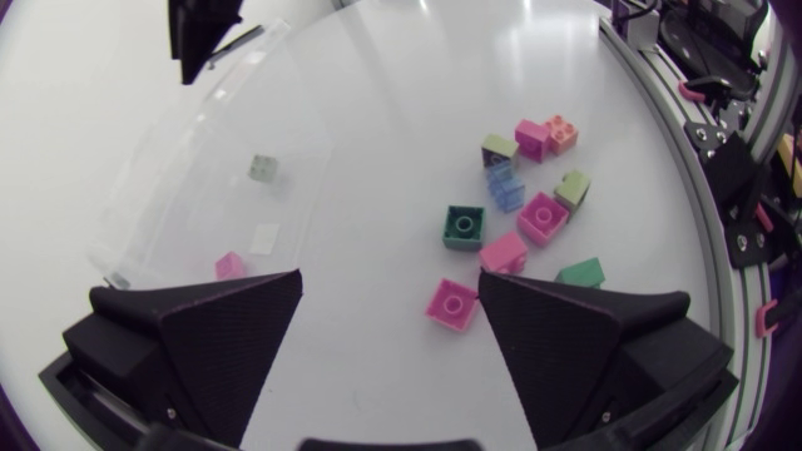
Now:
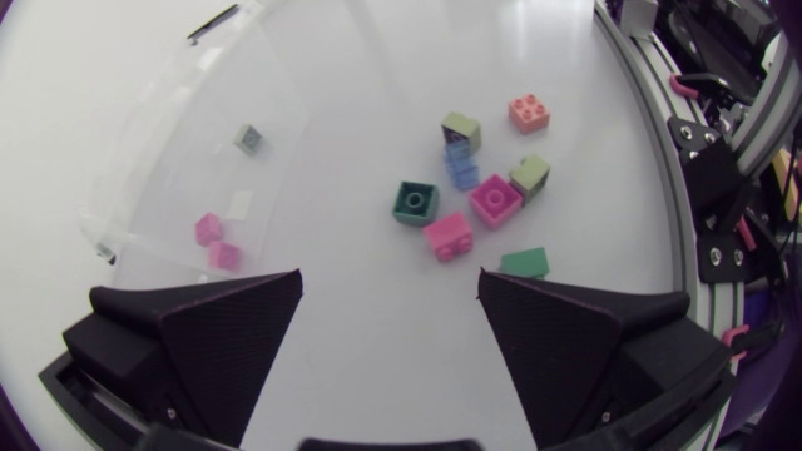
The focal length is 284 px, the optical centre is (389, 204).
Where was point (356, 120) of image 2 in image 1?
[385, 149]
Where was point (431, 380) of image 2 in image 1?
[499, 407]
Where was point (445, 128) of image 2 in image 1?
[485, 150]
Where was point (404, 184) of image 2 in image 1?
[451, 209]
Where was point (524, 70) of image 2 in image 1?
[545, 91]
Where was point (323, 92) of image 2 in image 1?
[345, 122]
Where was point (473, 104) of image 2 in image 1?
[502, 127]
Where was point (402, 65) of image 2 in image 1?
[425, 93]
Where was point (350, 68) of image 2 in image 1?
[370, 97]
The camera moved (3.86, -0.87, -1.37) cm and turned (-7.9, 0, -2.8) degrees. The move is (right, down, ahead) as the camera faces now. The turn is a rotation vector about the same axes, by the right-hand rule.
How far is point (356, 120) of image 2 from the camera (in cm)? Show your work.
In image 1: (385, 149)
Lens distortion: small
Corrected for the turn = (385, 149) rotated by (7.9, 0, 2.8) degrees = (389, 107)
Shift in x = 389 - 356 = 33 px
Pixels from centre = 389 - 389 = 0 px
Depth = (focal length × move right - pixels from centre × move ahead) / shift = (284 × 3.86 - 0 × (-1.37)) / 33 = (1096.24 - 0) / 33 = 1096.24 / 33 = 33.2 cm
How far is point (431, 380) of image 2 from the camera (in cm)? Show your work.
In image 1: (499, 407)
Lens distortion: too large to triangulate
Estimated depth ≈ 18.4 cm
